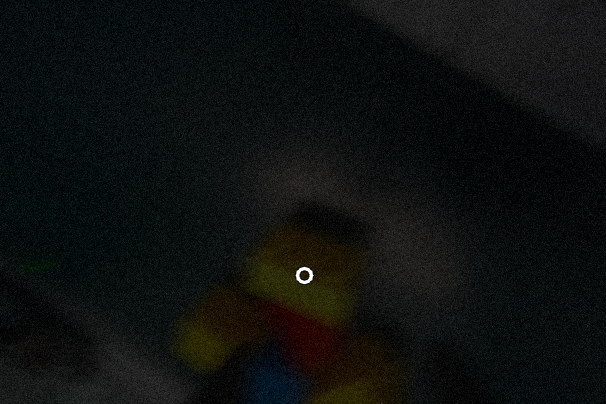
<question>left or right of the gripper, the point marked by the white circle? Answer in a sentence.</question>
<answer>The answer is left.</answer>
